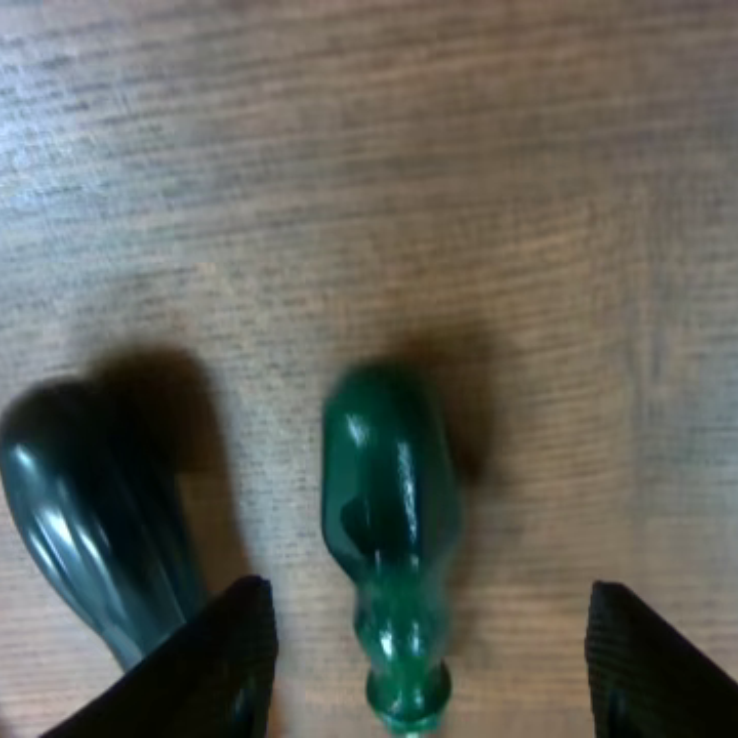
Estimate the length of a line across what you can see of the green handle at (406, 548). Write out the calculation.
Real size ~ 1.9 cm
Edge pixels: (329, 548), (454, 548)
Size in the image = 454 - 329 = 125 px
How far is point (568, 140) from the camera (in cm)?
8.7
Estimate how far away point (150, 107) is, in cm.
8.8
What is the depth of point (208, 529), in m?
0.120
